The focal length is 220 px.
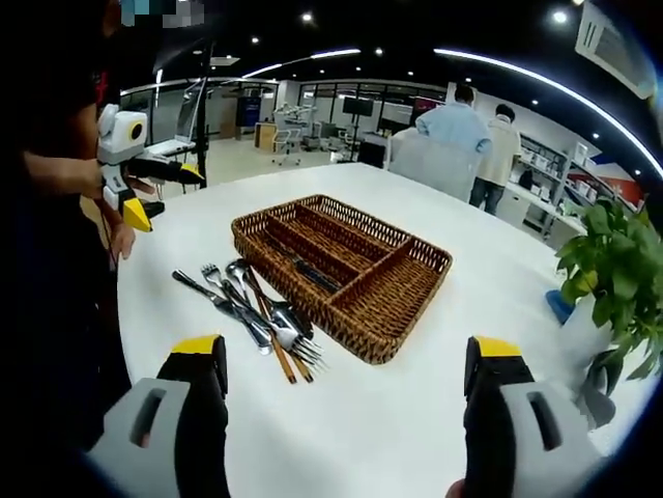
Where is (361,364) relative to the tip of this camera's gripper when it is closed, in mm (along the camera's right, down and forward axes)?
(12, 95, 114)

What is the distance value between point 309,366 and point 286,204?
35.2 centimetres

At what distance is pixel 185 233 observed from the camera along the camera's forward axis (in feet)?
1.352

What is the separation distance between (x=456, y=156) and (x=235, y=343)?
4.004ft

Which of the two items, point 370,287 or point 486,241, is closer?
point 370,287

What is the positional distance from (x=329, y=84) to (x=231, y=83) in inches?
112.69

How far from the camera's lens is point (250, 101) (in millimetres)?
4882

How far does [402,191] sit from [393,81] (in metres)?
5.250

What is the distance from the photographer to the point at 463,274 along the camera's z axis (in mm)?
433

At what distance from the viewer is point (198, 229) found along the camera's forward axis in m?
0.434

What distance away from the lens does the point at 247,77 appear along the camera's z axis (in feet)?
15.188

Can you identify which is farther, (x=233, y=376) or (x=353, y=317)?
(x=353, y=317)

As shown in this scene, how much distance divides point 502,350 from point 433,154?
3.950 ft

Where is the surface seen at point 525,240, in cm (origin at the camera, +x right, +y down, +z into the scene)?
(79.4, -1.3, 70.1)

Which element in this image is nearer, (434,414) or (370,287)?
(434,414)

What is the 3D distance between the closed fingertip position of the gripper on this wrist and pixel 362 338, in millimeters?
118

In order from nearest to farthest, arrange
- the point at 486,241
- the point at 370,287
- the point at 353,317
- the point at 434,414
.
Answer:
the point at 434,414 < the point at 353,317 < the point at 370,287 < the point at 486,241

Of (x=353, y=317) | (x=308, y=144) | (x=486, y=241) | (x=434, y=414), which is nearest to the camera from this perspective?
(x=434, y=414)

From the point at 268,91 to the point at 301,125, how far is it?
2308 mm

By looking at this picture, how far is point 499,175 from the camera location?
1.659 meters

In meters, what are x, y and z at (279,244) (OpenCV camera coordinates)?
(-0.124, 0.002, 0.421)

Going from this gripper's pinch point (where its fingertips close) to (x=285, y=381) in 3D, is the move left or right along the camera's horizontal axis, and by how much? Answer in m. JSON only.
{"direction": "left", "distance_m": 0.076}

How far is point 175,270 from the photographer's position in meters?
0.309

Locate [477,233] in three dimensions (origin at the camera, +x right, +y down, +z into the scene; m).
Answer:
(0.456, -0.032, 0.641)

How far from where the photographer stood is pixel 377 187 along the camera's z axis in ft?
2.845

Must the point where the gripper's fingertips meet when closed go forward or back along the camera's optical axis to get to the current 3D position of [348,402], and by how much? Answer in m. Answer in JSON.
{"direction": "forward", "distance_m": 0.069}

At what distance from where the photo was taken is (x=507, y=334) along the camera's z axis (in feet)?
0.952
